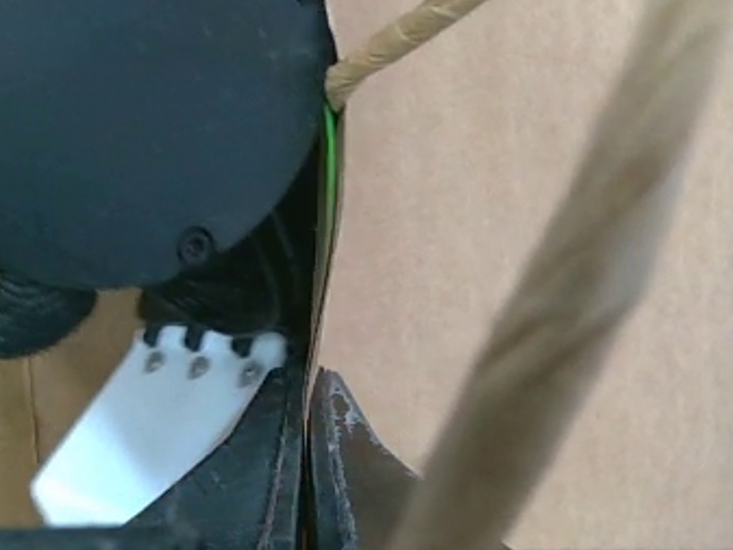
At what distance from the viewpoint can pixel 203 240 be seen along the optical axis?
107 millimetres

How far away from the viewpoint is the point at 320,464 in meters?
0.10

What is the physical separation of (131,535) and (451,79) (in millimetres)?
185

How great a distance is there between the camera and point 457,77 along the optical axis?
0.21m

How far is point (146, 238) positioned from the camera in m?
0.10

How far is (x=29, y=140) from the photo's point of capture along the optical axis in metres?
0.09

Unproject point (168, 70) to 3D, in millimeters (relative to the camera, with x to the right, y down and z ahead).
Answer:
(-23, -24, 99)

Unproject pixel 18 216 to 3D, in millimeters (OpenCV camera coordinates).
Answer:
(-38, -6, 90)

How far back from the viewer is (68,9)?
88 mm

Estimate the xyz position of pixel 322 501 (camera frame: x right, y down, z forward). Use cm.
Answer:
(-0.5, 2.3, 8.8)

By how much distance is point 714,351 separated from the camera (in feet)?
0.84

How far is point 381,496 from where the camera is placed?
0.09 meters

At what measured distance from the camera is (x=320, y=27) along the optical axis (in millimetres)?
109

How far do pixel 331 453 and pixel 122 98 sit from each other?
0.05m
